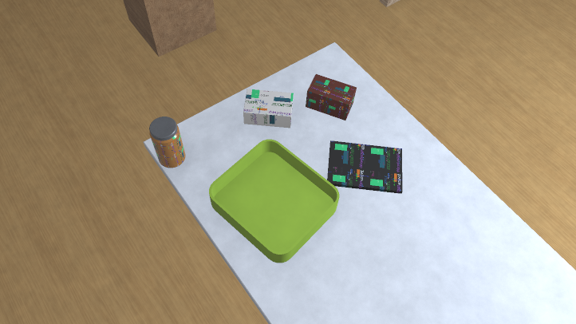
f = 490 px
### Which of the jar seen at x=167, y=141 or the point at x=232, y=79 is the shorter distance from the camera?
the jar seen at x=167, y=141

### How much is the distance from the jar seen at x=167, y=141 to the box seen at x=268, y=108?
0.32 m

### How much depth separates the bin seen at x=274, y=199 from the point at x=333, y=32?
1.55 m

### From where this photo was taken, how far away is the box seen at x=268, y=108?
1.42 m

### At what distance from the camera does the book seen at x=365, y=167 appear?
1.38 m

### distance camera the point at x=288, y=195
1.33 m

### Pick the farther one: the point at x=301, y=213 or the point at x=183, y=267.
the point at x=183, y=267

